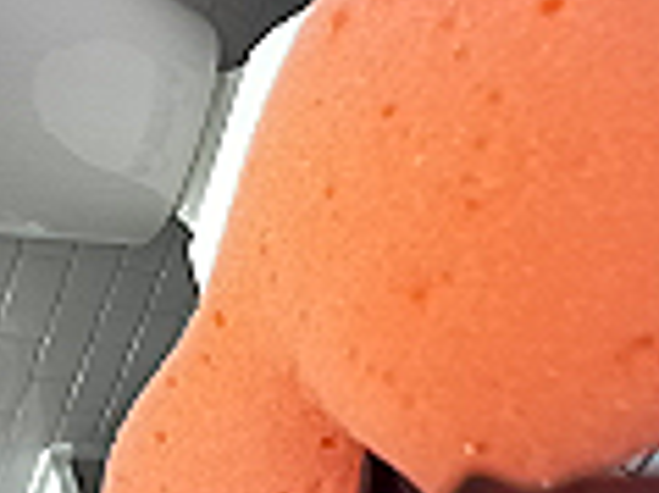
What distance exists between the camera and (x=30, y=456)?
0.931m

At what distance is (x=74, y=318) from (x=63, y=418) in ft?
0.744

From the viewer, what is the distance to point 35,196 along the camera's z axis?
1.895 ft

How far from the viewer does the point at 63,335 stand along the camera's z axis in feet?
2.854

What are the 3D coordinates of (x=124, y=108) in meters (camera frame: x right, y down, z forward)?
(-0.252, -0.171, 0.592)

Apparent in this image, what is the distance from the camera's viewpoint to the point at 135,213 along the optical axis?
66.3 centimetres

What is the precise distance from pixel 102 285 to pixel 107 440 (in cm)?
37.0

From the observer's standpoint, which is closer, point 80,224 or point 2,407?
point 80,224

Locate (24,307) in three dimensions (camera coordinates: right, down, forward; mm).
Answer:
(-516, 103, 810)

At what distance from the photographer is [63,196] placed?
59.6 centimetres

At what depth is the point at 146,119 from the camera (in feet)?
2.010

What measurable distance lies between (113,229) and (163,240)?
0.776 feet

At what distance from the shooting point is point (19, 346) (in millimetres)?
833

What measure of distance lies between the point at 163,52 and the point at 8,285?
0.475 meters

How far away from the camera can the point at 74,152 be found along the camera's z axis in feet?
1.885

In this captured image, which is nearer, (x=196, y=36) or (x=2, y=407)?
(x=196, y=36)

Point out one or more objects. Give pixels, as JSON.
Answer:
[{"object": "sponge", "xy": [495, 235]}]
